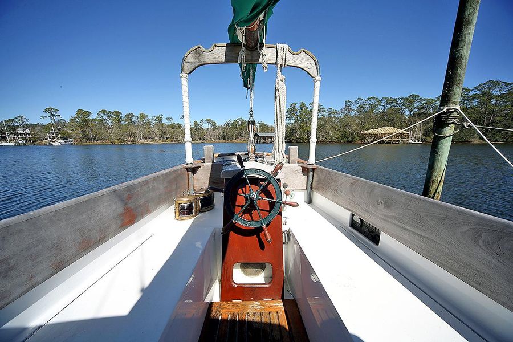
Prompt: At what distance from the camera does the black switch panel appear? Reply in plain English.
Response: 162 cm or so.

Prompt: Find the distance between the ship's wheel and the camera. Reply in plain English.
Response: Approximately 132 cm.

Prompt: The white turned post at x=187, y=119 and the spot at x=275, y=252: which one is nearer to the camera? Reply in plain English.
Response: That would be the spot at x=275, y=252.

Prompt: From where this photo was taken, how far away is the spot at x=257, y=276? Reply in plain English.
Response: 158 cm.

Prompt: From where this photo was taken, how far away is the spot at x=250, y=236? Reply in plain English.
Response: Roughly 144 cm.

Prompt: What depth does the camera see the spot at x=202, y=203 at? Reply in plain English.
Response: It's about 207 cm away.

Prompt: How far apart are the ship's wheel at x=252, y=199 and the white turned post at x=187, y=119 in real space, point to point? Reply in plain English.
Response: It's about 167 cm.

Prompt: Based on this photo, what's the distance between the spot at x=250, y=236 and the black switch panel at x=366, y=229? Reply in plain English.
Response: Straight line: 87 cm.

